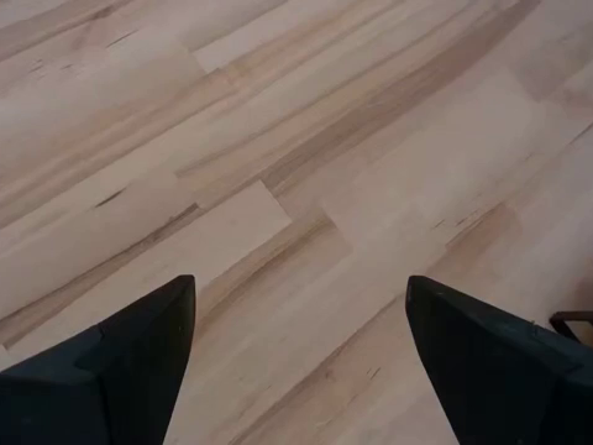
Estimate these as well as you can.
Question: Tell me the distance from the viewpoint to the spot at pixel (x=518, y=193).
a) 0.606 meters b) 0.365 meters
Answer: b

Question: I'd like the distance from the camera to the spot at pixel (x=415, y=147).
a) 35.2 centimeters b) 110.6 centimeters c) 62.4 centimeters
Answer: a

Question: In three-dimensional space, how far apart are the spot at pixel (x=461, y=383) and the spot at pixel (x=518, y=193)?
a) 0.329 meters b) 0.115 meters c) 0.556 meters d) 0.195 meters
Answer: a

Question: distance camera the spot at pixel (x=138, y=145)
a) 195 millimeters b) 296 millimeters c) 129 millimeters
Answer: b

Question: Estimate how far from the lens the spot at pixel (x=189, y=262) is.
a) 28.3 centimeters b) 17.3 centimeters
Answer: a

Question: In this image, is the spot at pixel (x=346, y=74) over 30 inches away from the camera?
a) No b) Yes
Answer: a

